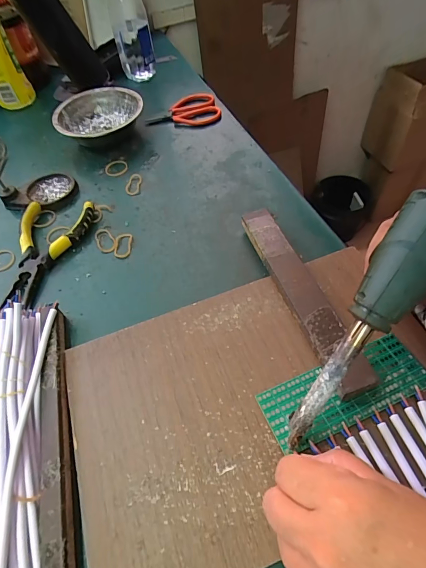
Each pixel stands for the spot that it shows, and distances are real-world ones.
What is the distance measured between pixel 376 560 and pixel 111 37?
0.714 m

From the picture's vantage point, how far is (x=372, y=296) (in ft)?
0.681

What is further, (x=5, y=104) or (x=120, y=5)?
(x=5, y=104)

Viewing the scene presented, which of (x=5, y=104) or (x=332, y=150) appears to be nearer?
(x=5, y=104)

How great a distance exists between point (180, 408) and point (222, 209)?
0.772 feet

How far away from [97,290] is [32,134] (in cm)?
33.3

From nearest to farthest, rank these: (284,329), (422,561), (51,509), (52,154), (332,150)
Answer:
(422,561), (51,509), (284,329), (52,154), (332,150)

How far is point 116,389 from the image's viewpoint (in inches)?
11.31

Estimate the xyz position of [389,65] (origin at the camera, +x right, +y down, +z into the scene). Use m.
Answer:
(0.457, -0.566, 0.893)

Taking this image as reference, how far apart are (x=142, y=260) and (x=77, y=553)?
0.256 metres

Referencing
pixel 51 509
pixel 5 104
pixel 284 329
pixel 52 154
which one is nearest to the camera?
pixel 51 509

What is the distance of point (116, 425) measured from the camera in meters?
0.271

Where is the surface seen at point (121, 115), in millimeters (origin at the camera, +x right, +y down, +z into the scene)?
(-136, -250, 513)

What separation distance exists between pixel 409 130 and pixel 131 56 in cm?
75.6

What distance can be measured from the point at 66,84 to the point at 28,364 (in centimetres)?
50.5

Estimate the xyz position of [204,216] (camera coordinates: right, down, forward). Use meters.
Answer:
(-0.010, -0.079, 0.407)

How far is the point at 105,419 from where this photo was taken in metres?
0.274

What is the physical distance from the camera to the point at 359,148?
42.72 inches

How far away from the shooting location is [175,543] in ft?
0.736

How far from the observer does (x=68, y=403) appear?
0.285m

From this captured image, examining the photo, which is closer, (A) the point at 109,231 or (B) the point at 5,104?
(A) the point at 109,231

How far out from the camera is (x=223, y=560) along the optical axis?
21.7 cm

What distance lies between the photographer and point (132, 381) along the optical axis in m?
0.290
